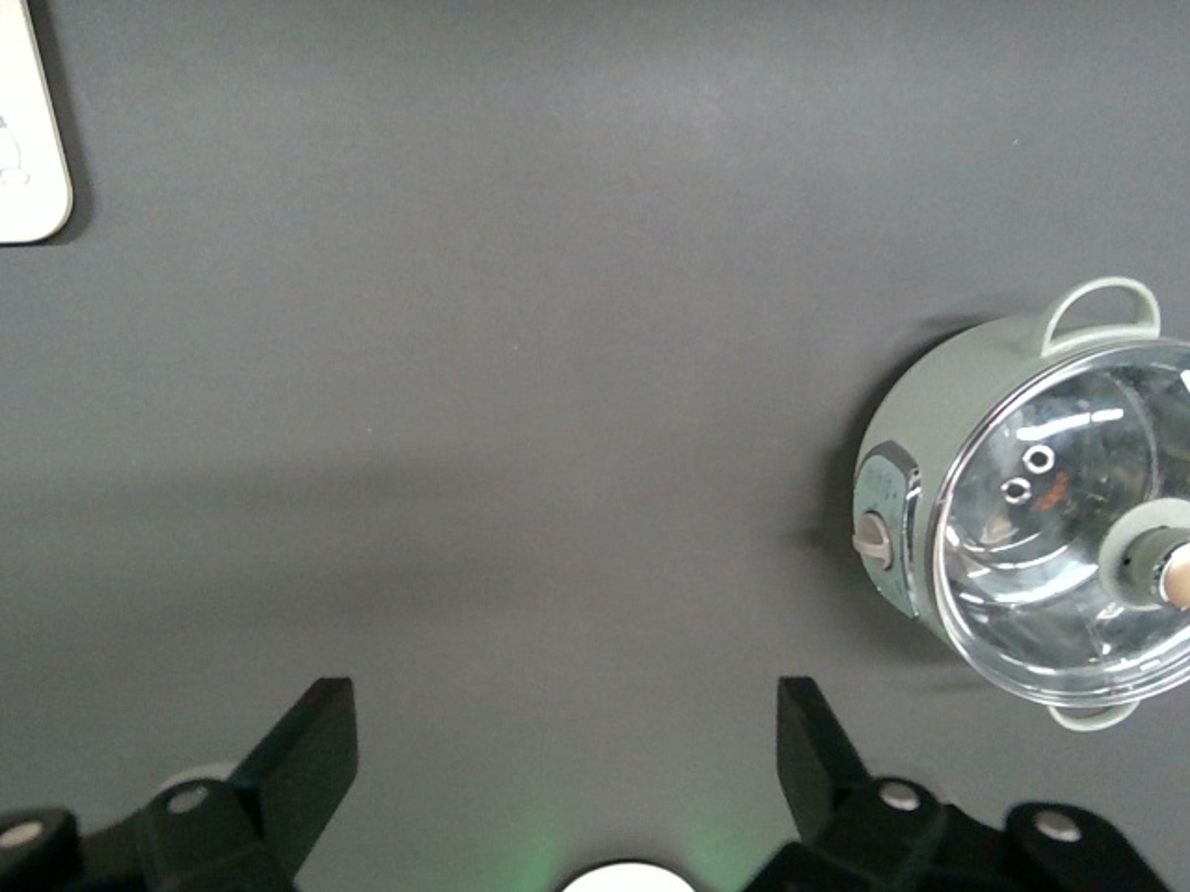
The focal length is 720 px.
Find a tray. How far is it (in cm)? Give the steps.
Pixel: (28, 131)
Edge pixels: (37, 45), (37, 242)
Span in pixels = 242 - 45 = 197 px
Real span ≈ 12.1 cm
Depth = focal length * real span / span in pixels = 720 * 12.1 / 197 = 44.2 cm
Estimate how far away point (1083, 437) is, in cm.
46.5
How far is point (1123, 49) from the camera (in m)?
0.487
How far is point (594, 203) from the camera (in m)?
0.496
